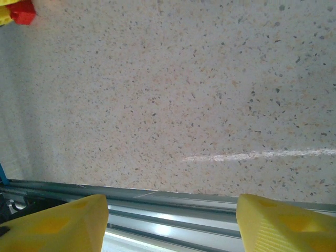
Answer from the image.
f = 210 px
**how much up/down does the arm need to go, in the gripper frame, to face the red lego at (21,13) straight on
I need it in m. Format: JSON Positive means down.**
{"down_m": -0.091}

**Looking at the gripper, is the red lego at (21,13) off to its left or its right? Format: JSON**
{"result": "left"}

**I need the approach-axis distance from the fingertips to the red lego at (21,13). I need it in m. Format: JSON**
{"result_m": 0.271}

